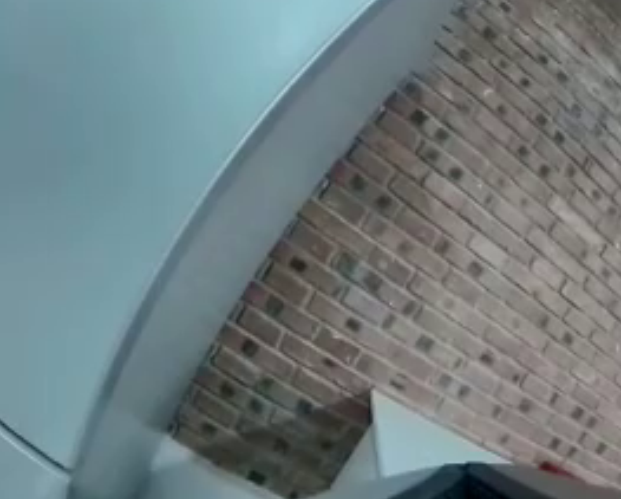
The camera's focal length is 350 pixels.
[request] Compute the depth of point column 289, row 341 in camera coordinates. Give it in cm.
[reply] It's 88.0 cm away.
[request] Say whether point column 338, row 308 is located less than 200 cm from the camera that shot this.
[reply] Yes.
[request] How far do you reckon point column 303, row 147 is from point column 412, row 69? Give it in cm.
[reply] Roughly 59.8 cm.
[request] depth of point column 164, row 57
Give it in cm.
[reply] It's about 27.3 cm away.
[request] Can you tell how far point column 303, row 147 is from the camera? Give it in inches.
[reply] It's 18.0 in away.
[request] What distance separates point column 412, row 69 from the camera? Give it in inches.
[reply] Its depth is about 34.4 in.
